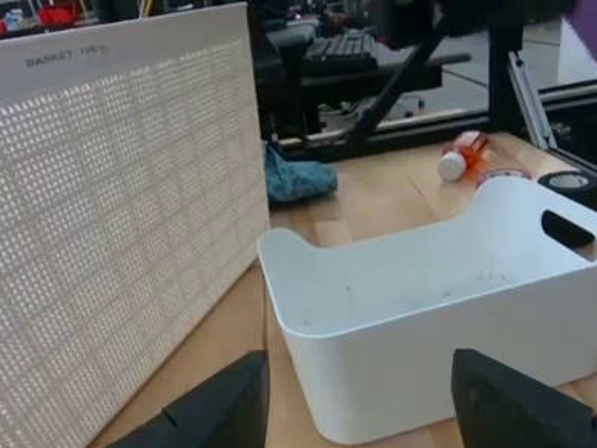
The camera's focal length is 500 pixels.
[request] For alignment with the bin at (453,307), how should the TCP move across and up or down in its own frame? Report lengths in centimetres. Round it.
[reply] 5 centimetres to the right, 4 centimetres down.
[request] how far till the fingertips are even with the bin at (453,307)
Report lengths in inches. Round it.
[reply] Approximately 5 inches.
